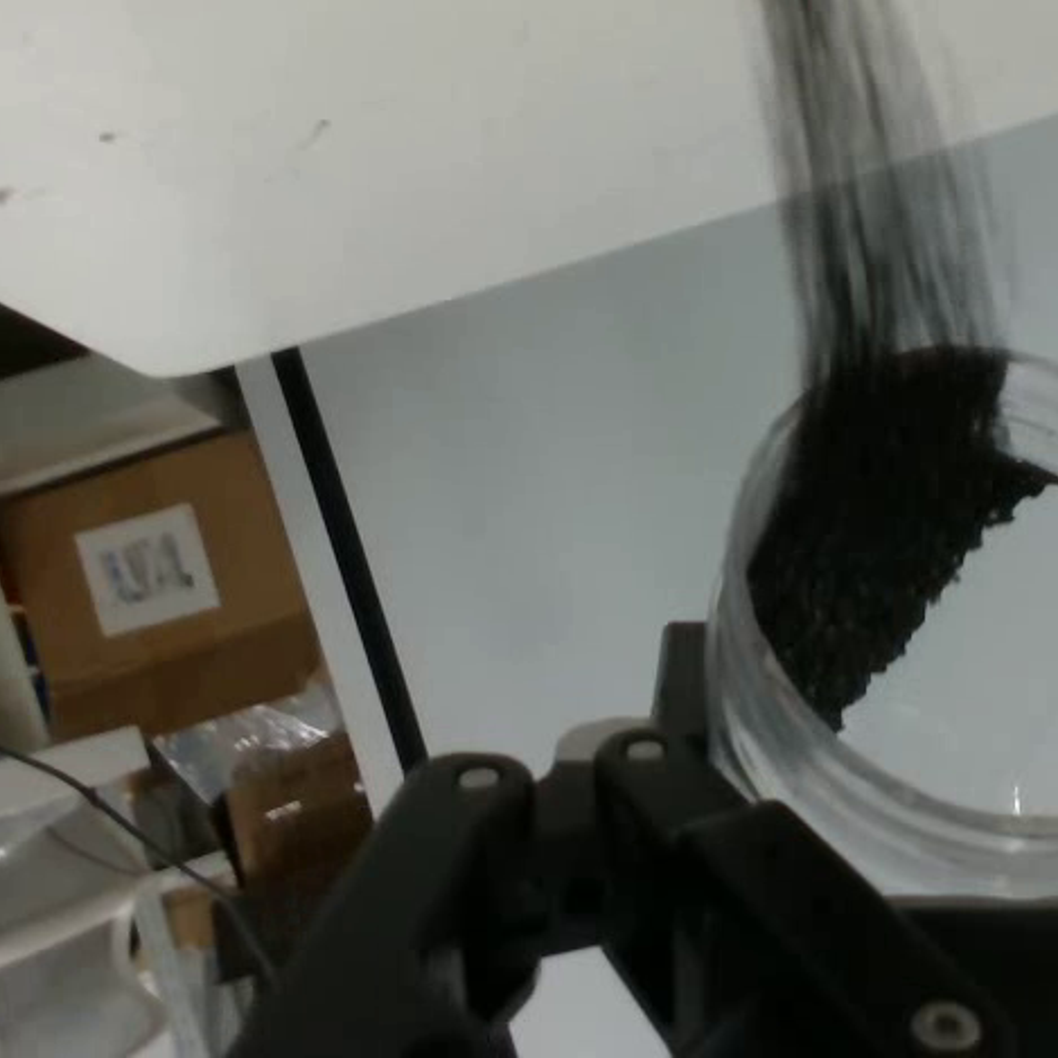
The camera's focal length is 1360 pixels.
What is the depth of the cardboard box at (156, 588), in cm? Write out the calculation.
Physical size ≈ 23.0 cm
Edge pixels: (121, 468), (196, 721)
Size in the image = √((196 - 121)² + (721 - 468)²) = 264 px
Depth = focal length × physical size / size in the image = 1360 × 23.0 / 264 = 118.5 cm
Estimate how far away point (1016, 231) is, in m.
1.011
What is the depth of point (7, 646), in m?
1.054
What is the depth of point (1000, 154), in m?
1.012
